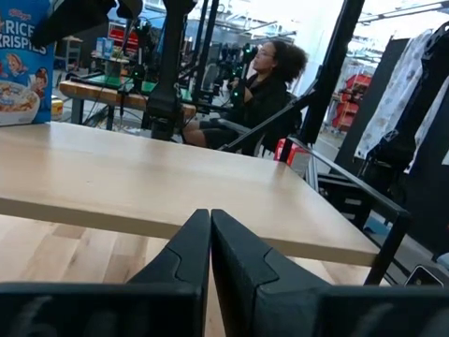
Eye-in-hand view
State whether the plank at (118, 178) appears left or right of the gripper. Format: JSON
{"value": "left"}
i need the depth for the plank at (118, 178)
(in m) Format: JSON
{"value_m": 0.236}
